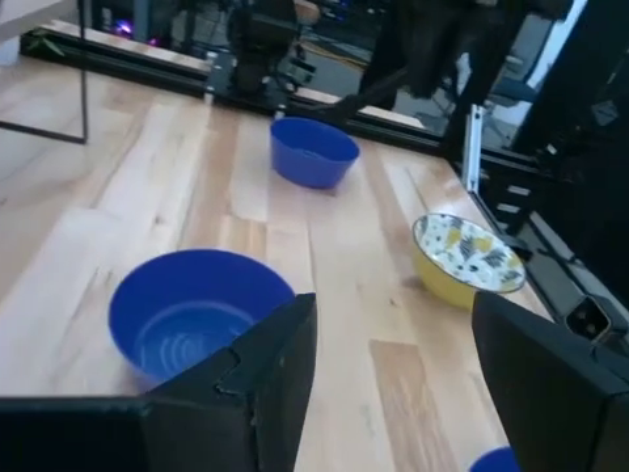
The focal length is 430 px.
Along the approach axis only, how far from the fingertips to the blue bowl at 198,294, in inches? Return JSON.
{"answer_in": 7.7}
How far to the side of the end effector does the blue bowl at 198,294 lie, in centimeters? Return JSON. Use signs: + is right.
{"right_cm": -13.6}
